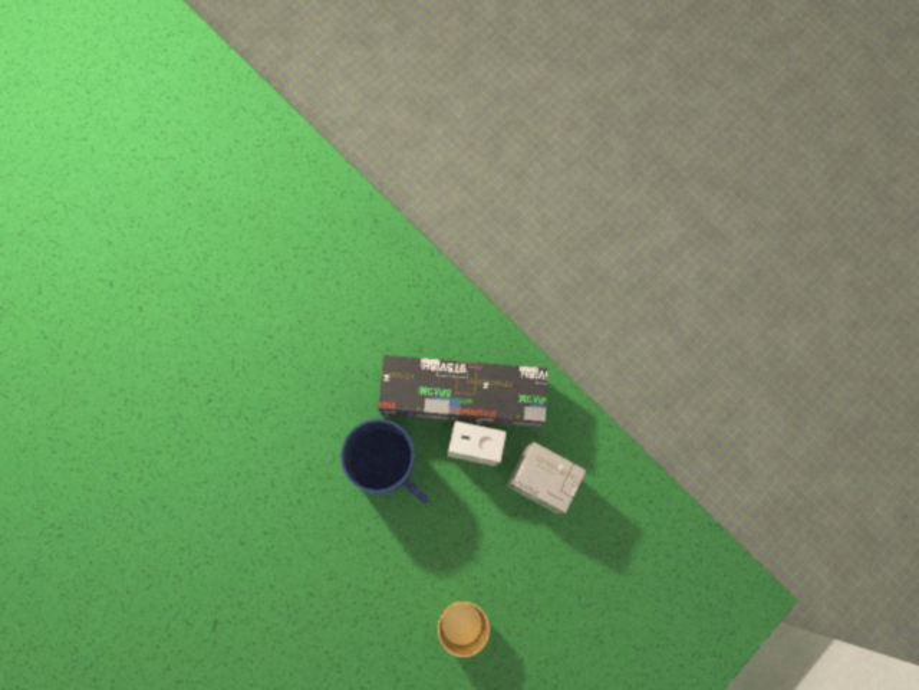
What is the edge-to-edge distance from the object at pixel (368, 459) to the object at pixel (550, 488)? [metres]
0.100
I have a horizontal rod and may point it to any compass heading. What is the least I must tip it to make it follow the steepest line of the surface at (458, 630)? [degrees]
0
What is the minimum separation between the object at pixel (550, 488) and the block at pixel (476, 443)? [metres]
0.025
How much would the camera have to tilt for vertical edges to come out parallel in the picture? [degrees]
77
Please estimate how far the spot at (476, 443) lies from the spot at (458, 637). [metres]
0.239
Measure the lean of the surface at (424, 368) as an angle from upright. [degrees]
90
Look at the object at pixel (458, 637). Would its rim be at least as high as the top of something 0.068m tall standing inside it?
no
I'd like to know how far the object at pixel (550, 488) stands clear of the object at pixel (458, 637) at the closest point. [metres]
0.142
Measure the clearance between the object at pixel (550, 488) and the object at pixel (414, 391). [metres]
0.026
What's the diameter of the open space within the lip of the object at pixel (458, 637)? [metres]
0.056
